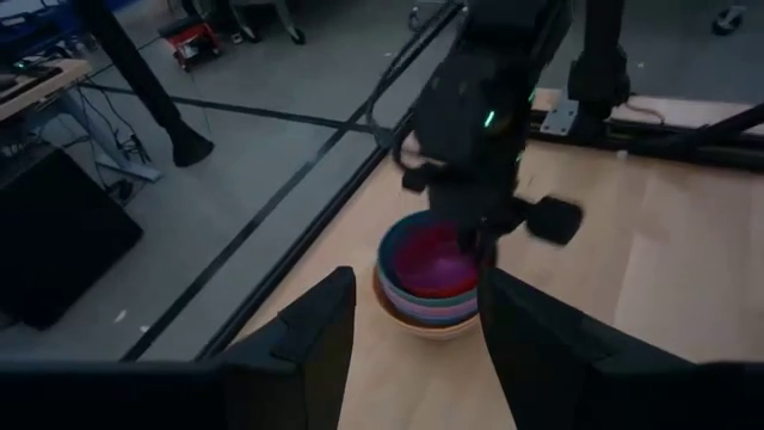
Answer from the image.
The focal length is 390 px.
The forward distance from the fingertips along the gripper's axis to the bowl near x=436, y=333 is 10.9 inches.
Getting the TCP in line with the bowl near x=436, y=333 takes 1.9 inches right and 8.7 inches down.
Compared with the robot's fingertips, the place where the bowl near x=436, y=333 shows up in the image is lower.
